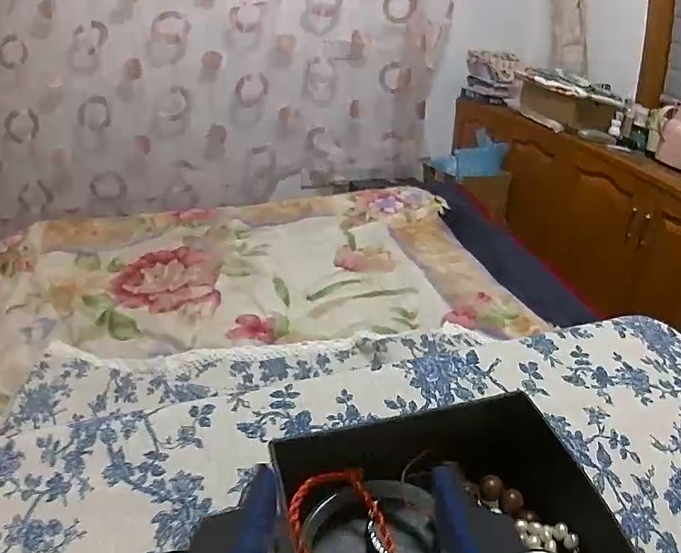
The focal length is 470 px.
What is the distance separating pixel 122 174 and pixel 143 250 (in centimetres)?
89.1

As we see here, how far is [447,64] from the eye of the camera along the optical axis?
79.94 inches

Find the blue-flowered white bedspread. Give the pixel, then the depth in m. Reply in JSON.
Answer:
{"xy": [72, 465], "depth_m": 0.228}

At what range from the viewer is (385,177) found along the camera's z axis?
85.03 inches

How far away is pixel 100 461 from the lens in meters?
0.233

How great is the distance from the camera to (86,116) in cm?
161.0

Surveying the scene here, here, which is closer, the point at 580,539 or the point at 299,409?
the point at 580,539

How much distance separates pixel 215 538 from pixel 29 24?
205.1 centimetres

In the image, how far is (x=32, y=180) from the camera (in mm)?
1625

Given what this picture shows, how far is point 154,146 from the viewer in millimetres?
1779

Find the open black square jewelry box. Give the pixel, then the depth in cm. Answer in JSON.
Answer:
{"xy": [518, 443], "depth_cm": 21.1}

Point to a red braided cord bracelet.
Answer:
[341, 529]

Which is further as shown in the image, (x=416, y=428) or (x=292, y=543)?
(x=416, y=428)

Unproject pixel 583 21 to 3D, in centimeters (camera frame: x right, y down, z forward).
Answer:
(104.9, -120.8, 166.4)

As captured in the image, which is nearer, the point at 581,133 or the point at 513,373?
the point at 513,373

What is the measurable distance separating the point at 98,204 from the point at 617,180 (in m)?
1.984

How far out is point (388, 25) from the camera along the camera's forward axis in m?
1.817

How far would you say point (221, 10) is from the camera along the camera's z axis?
161.2 cm

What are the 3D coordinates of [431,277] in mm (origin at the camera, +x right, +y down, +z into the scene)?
(196, 0, 992)

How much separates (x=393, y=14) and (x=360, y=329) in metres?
1.588
